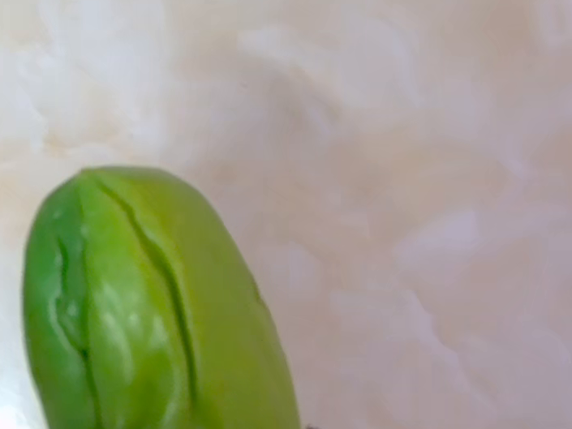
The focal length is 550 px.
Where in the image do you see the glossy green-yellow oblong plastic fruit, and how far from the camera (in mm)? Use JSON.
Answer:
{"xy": [157, 341], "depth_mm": 70}

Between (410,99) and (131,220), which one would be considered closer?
(131,220)

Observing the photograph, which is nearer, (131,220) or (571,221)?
(131,220)

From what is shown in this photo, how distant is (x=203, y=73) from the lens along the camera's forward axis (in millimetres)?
135

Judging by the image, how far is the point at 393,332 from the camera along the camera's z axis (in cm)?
15.2

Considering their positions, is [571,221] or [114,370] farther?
[571,221]

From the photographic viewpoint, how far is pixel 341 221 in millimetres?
146

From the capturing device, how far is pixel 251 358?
0.259ft

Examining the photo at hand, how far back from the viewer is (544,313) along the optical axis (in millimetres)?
161

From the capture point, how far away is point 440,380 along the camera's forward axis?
6.12 inches

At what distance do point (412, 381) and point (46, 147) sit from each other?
108 millimetres

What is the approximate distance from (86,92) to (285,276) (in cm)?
6.7

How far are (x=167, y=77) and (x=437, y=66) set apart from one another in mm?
71

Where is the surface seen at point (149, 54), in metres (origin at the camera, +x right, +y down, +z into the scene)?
(-0.035, -0.038, 0.131)

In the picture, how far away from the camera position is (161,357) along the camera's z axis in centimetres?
7.0

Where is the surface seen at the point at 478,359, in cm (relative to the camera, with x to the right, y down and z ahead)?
(4.7, 3.4, 15.8)

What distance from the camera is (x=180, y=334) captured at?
7.2 cm
